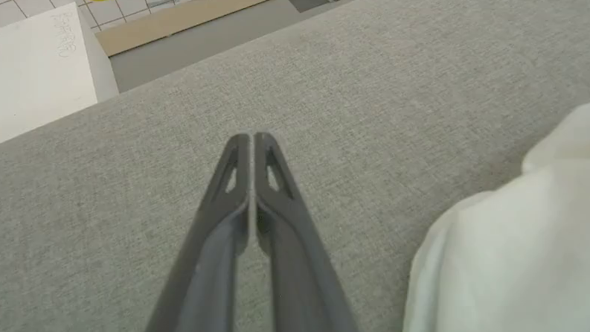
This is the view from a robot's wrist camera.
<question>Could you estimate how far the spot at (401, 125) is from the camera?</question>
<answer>17.4 centimeters.</answer>
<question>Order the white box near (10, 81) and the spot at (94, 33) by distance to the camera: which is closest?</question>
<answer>The white box near (10, 81).</answer>
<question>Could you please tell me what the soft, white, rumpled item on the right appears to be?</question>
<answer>A piece of white cloth</answer>
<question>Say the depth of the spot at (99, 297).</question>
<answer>13.4 centimeters.</answer>
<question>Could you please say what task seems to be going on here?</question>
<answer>Possibly handling or folding fabric</answer>
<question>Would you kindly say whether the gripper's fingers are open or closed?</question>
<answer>The gripper's fingers are closed, with their tips together.</answer>
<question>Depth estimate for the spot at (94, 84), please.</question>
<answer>46.7 centimeters.</answer>
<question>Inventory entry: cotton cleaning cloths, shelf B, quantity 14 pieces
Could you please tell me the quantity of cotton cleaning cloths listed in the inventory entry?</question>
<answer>The inventory entry lists 14 pieces.</answer>
